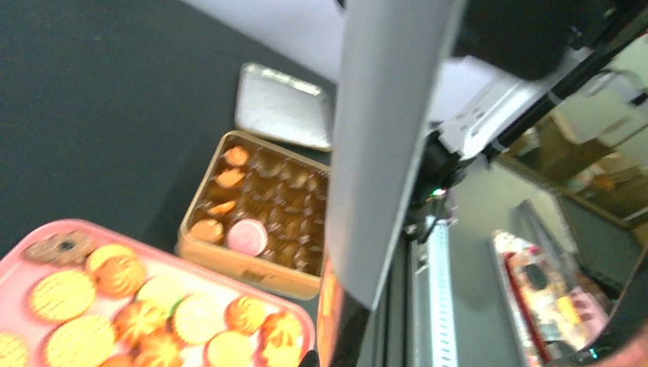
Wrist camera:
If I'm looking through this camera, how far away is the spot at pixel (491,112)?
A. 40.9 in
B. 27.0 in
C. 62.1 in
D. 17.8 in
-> D.
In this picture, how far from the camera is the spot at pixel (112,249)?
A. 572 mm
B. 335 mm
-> B.
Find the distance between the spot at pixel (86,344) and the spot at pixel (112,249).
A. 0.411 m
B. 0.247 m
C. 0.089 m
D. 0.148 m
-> C.
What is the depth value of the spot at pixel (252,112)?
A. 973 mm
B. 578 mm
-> B.
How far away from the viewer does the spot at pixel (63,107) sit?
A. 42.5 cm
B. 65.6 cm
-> A.
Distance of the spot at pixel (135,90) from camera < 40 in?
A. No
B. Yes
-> B.
